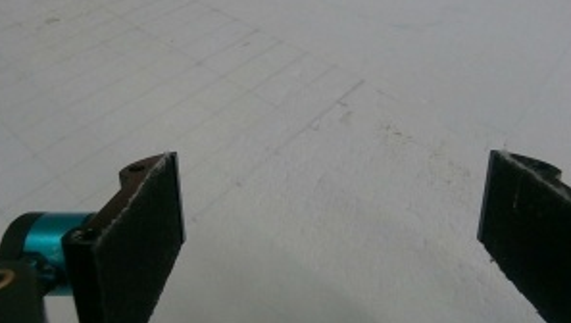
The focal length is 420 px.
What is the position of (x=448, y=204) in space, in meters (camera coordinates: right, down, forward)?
(0.066, 0.017, 0.167)

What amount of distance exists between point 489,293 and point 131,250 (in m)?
0.12

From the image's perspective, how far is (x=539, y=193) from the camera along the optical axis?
0.08 meters

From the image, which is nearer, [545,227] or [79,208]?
[545,227]

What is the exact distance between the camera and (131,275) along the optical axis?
0.07 meters

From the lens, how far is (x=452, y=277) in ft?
0.48

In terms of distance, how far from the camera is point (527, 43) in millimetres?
253

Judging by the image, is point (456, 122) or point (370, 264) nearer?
point (370, 264)

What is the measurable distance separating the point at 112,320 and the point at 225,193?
0.10 metres

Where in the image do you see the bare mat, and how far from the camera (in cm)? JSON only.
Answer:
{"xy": [314, 75], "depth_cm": 22.7}

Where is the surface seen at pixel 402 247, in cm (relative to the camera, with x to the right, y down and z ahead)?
(4.3, 3.2, 15.4)

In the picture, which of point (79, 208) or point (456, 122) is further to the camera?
point (456, 122)

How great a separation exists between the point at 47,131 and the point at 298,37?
0.481 feet

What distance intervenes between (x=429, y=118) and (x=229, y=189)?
104mm

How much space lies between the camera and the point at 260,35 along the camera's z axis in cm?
25.4

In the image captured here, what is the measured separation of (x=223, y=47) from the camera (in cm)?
24.5

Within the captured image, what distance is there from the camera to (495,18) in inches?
10.83

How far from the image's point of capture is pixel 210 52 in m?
0.24
